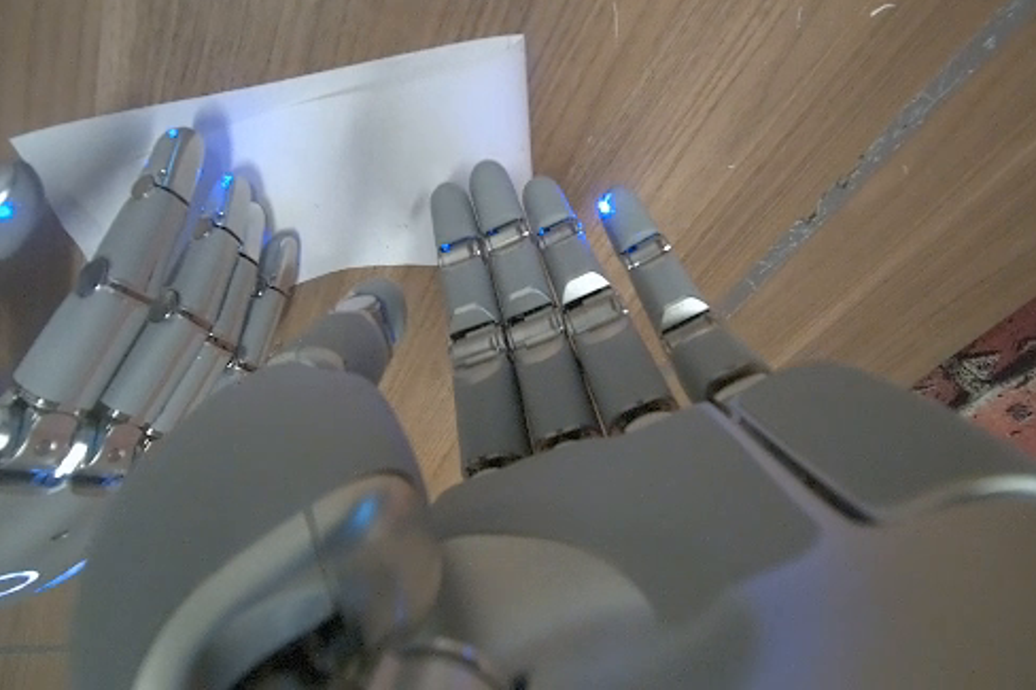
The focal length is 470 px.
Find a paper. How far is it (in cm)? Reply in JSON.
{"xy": [344, 139], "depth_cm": 21.2}
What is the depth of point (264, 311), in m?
0.21
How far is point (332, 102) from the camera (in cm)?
20.2
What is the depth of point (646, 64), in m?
0.22
